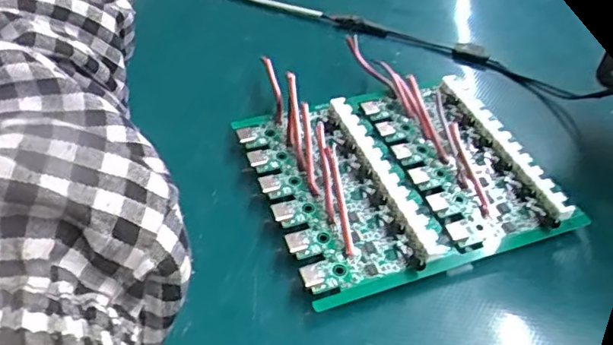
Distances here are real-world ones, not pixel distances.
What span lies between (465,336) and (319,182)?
0.084 meters

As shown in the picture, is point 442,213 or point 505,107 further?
point 505,107

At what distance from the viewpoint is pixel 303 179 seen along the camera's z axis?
9.81 inches

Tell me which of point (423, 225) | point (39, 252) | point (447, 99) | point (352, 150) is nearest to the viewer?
point (39, 252)

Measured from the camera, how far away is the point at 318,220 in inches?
9.22

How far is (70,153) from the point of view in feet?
0.489

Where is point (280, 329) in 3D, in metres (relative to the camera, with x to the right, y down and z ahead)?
(-0.010, 0.057, 0.211)

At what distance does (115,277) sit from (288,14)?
237 mm

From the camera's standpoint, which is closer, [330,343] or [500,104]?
[330,343]

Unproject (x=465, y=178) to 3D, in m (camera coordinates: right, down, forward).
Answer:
(0.070, 0.003, 0.255)

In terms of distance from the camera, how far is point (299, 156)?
0.842 ft

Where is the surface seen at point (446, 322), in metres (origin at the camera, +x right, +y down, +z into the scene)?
(0.052, 0.056, 0.217)

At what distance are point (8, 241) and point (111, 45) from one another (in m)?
0.125

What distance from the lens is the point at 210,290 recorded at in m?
0.220

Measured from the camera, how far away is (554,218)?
0.780ft

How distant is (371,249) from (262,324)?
0.167 feet

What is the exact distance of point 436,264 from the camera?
0.222 metres

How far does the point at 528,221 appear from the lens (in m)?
0.239

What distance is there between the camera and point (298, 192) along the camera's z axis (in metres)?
0.244

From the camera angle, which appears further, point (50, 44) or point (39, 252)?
point (50, 44)

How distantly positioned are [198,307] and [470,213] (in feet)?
0.381

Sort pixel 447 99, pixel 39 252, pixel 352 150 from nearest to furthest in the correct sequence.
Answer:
pixel 39 252 → pixel 352 150 → pixel 447 99
